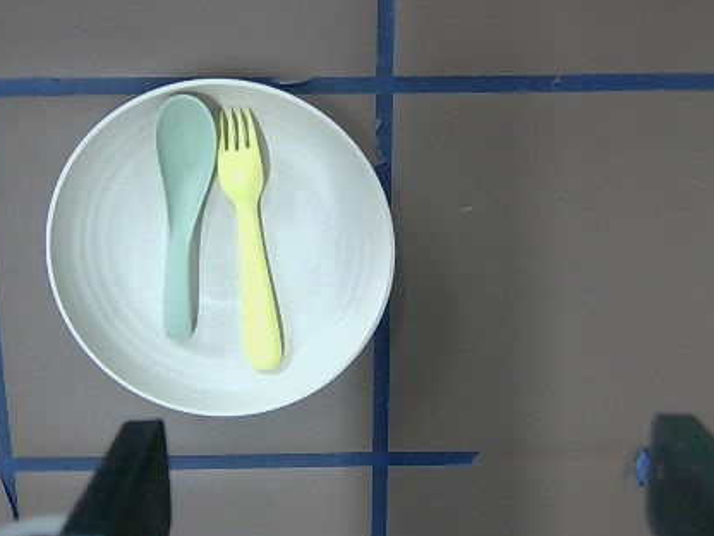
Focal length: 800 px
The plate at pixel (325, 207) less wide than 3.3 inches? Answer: No.
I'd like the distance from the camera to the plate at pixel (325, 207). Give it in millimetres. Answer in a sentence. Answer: In this image, the depth of the plate at pixel (325, 207) is roughly 474 millimetres.
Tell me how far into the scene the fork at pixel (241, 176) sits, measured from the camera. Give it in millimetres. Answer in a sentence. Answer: The fork at pixel (241, 176) sits 454 millimetres from the camera.
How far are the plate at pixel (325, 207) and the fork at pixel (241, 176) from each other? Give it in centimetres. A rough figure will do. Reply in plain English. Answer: Straight-line distance, the plate at pixel (325, 207) to the fork at pixel (241, 176): 5 centimetres.
